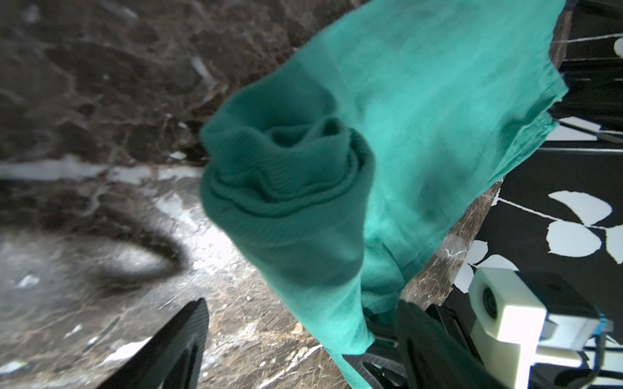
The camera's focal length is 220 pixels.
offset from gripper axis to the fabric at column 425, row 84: right: 2.7 in / up: 3.2 in
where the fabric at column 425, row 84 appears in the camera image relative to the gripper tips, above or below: above
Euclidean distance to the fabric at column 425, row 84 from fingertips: 5.2 in
